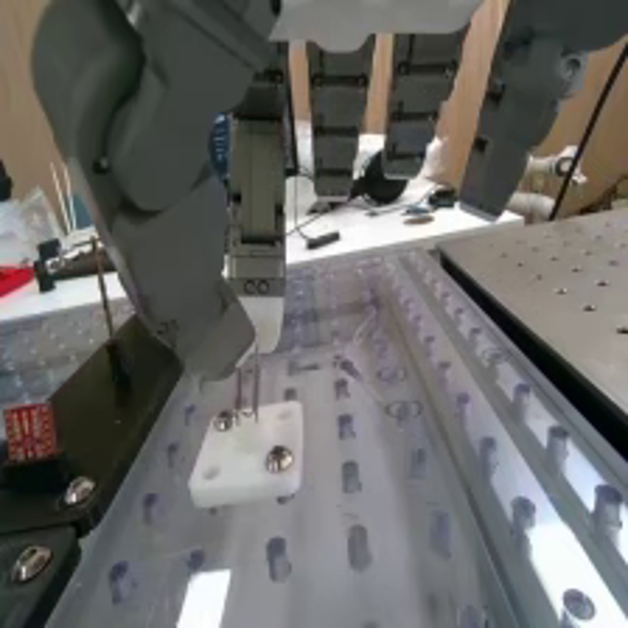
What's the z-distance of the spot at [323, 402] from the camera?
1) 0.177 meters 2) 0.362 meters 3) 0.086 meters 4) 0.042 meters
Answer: 1) 0.177 meters
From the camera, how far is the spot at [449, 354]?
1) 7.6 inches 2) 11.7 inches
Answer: 1) 7.6 inches
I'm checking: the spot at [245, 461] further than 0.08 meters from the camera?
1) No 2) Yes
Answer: 2) Yes
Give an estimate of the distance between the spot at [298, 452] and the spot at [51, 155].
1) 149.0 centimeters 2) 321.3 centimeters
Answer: 2) 321.3 centimeters
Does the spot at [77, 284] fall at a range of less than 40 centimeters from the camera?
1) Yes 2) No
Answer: 2) No
